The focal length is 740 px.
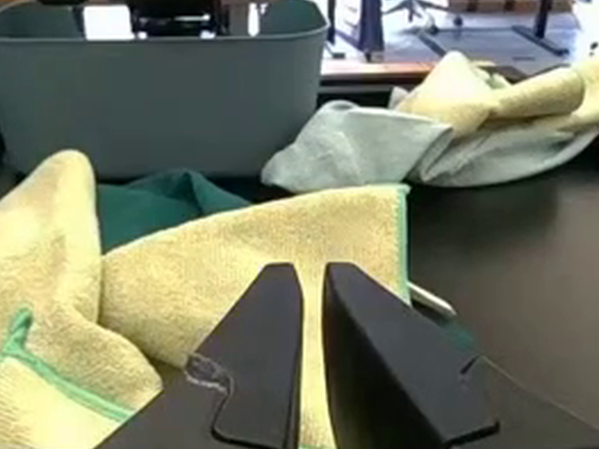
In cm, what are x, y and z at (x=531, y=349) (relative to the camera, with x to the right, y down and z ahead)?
(12.1, 6.5, 40.0)

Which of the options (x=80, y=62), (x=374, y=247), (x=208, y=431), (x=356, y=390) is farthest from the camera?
(x=80, y=62)

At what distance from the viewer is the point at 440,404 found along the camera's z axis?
0.07 metres

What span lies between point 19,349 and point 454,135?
1.216ft

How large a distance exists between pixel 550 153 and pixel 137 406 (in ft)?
1.44

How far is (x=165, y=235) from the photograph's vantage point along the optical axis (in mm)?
361

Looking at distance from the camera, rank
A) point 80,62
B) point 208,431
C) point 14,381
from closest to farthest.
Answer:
point 208,431 → point 14,381 → point 80,62

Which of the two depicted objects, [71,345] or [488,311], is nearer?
[71,345]

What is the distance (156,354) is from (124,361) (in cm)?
2.3

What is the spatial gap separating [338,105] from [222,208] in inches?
7.35

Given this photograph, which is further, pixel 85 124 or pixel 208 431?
pixel 85 124

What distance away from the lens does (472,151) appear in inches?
22.89

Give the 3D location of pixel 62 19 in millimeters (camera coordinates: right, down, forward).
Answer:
(-223, -193, 676)

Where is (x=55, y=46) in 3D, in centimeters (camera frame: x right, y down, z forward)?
(-17.4, -12.7, 51.4)

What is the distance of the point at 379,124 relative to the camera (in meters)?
0.54

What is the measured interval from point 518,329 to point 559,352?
0.03 metres

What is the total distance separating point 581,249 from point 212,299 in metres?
0.28

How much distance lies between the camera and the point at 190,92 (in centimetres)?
54.3

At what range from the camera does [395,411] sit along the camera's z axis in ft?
0.23

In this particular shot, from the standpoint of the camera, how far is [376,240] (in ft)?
1.20

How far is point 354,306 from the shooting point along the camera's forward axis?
89 mm

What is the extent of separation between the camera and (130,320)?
33.8 centimetres
